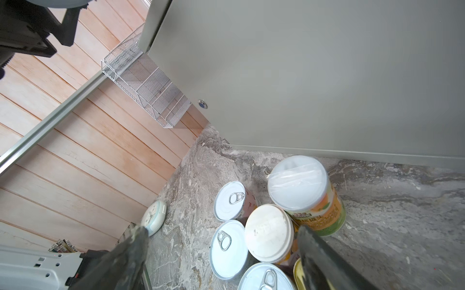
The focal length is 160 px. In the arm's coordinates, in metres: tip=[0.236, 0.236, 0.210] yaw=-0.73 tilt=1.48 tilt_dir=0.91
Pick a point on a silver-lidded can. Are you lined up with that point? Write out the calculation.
Silver-lidded can: at (231, 259)
Where the gripper would land if lowered straight down: below the picture
Gap right in the picture ≈ -0.090 m
Gap up in the picture ≈ 0.055 m
Picture right, in the arm's axes = (cos(yaw), sin(yaw)) = (cos(-0.73), sin(-0.73)) = (0.745, -0.667)
Picture up, in the arm's axes = (-sin(yaw), cos(yaw)) = (0.667, 0.745)
Move = gap right × picture right + gap up × picture up = -0.090 × (0.745, -0.667) + 0.055 × (0.667, 0.745) = (-0.030, 0.101) m
Target = tip + move = (0.236, 0.236) + (-0.030, 0.101) = (0.206, 0.337) m
Distance to move = √((-0.030)² + 0.101²) = 0.105 m
Lined up (within 0.02 m)? 0.105 ≥ 0.02, so no
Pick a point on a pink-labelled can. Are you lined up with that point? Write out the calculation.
Pink-labelled can: at (235, 204)
Where the gripper would land if lowered straight down: below the picture
Gap right in the picture ≈ -0.076 m
Gap up in the picture ≈ 0.131 m
Picture right, in the arm's axes = (cos(yaw), sin(yaw)) = (cos(-0.73), sin(-0.73)) = (0.745, -0.667)
Picture up, in the arm's axes = (-sin(yaw), cos(yaw)) = (0.667, 0.745)
Move = gap right × picture right + gap up × picture up = -0.076 × (0.745, -0.667) + 0.131 × (0.667, 0.745) = (0.031, 0.148) m
Target = tip + move = (0.236, 0.236) + (0.031, 0.148) = (0.267, 0.384) m
Distance to move = √(0.031² + 0.148²) = 0.151 m
Lined up (within 0.02 m)? 0.151 ≥ 0.02, so no
